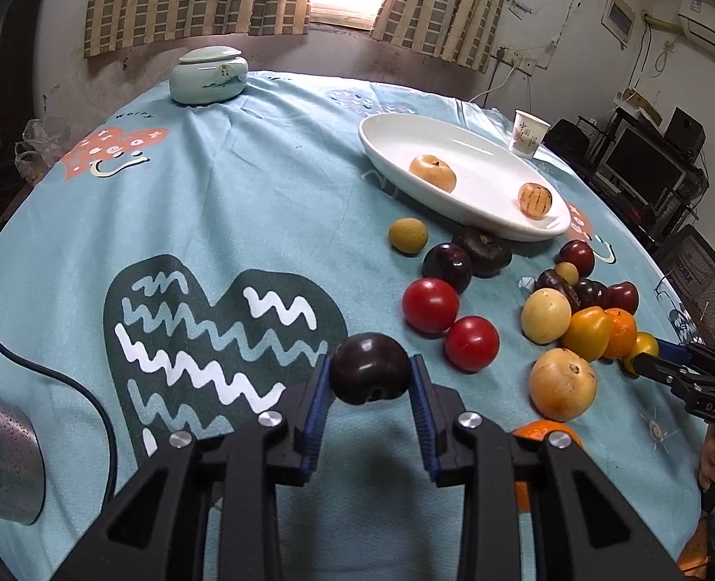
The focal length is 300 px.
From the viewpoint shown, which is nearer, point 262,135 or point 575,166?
point 262,135

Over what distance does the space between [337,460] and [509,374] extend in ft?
0.375

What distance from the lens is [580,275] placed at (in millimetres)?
234

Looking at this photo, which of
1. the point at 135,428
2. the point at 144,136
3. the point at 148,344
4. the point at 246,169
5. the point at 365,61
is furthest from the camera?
the point at 365,61

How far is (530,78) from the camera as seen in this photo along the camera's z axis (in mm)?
963

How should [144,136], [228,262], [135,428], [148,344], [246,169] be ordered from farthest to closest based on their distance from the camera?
[144,136] > [246,169] > [228,262] > [148,344] > [135,428]

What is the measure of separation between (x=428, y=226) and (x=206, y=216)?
175 mm

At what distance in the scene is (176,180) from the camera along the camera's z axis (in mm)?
218

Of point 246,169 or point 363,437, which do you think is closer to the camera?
point 363,437

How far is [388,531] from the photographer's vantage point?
0.319 ft

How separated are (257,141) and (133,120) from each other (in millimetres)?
225

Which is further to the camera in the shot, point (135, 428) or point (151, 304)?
point (151, 304)

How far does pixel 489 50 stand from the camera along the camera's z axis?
0.781m

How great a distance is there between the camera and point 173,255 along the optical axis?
0.165 m

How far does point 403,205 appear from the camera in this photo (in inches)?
10.08

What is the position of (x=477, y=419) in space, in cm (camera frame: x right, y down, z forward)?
(3.3, 3.6, 7.4)

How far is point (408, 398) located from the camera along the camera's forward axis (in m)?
0.143

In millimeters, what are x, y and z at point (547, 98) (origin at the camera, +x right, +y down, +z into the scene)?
(912, -926, 1030)

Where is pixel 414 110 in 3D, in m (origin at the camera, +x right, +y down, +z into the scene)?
(0.103, -0.332, 0.483)

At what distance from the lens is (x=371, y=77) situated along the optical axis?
948 millimetres

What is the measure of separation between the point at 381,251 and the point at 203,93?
0.399m

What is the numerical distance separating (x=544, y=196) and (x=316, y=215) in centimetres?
24.3

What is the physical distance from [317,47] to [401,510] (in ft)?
3.977
